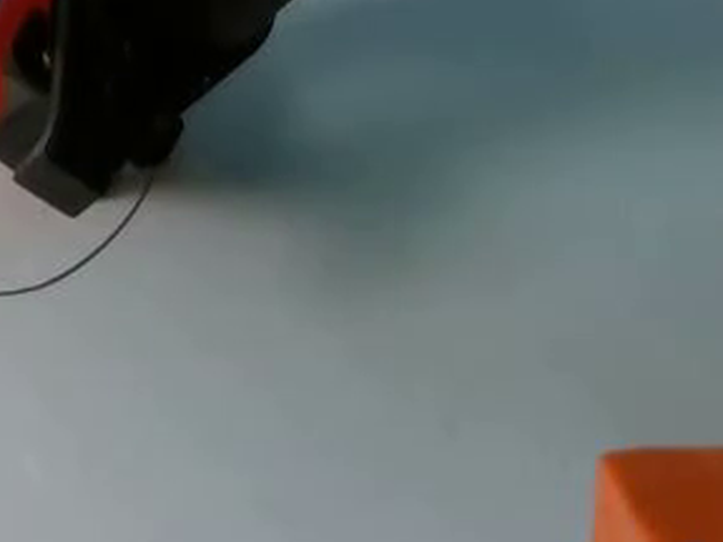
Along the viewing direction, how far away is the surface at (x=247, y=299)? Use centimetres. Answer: 50.0 cm.
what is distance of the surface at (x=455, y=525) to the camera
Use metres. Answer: 0.457 m.
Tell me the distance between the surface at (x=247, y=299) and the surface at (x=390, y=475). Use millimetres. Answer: 78 mm.
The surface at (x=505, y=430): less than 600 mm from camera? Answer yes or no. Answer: Yes.
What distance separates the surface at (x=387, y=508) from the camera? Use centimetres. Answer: 45.9 cm.
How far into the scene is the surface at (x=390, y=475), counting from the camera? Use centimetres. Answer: 46.6 cm.
